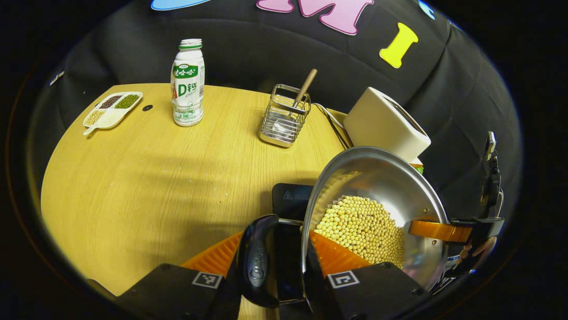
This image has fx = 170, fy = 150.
Q1. Where along the depth axis is pixel (215, 154), counting from the camera? In m, please. Format: JSON
A1. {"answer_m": 0.272}

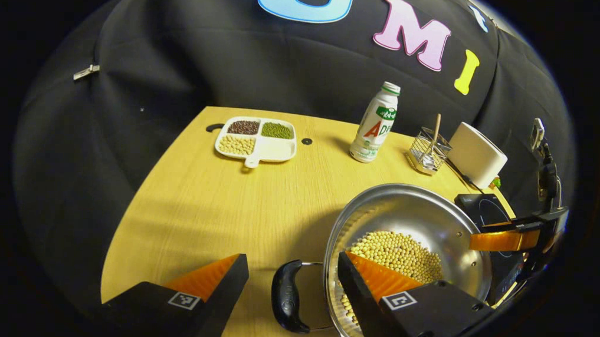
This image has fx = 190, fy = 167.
Q2. Where along the depth axis is the shallow steel pot at (407, 250), counting from the camera? In m, please. Format: JSON
A2. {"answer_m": 0.233}

